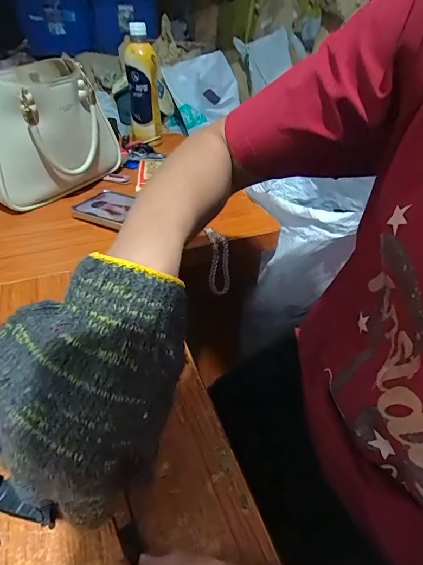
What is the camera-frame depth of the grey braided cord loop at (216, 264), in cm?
49.0
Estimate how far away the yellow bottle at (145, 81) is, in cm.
72.7
